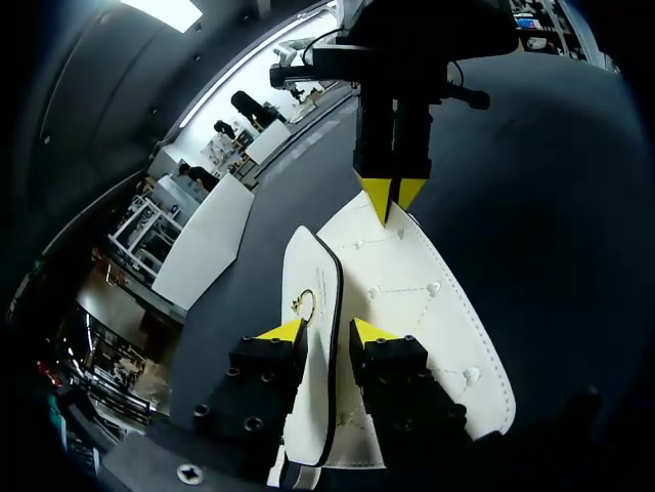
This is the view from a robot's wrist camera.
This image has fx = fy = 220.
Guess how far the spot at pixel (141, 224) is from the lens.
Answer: approximately 118 inches
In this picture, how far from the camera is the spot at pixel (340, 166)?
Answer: approximately 17 inches
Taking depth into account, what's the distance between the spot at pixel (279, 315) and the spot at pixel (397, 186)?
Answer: approximately 8 inches
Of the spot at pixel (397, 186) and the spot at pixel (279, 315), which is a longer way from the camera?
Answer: the spot at pixel (279, 315)
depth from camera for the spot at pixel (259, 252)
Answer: approximately 17 inches
